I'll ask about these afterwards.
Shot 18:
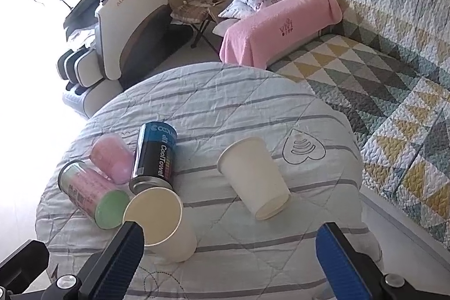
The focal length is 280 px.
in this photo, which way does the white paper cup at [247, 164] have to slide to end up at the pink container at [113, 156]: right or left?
left
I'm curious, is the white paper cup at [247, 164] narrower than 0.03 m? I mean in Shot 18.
No
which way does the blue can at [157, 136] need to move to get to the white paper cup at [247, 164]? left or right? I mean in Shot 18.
right
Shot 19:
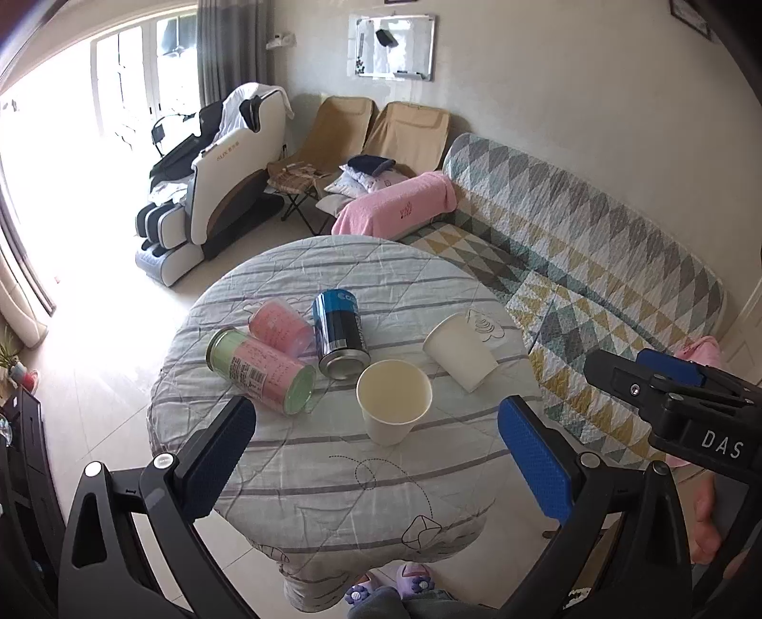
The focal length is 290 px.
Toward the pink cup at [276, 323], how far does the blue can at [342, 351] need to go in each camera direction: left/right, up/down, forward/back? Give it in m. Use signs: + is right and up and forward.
[-0.090, 0.031, 0.028]
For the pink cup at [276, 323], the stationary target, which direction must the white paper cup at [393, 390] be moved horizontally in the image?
left
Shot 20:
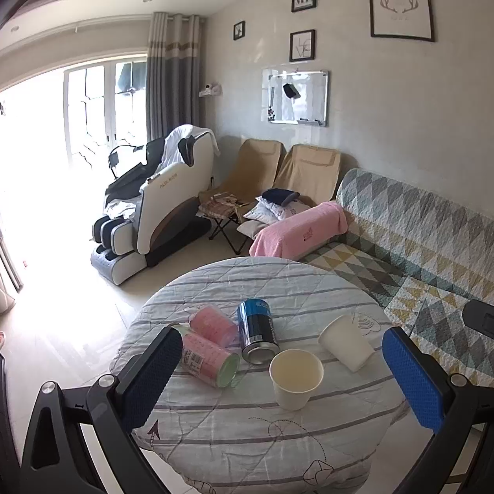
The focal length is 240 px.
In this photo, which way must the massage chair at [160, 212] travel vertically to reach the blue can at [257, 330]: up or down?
down
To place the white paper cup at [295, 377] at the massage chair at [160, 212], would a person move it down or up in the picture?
up
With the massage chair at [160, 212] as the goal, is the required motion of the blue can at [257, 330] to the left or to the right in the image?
left
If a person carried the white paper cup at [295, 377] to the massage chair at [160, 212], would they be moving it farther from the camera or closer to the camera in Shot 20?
farther
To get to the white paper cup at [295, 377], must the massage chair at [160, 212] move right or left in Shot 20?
right
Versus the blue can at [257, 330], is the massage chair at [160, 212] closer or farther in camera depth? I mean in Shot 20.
farther
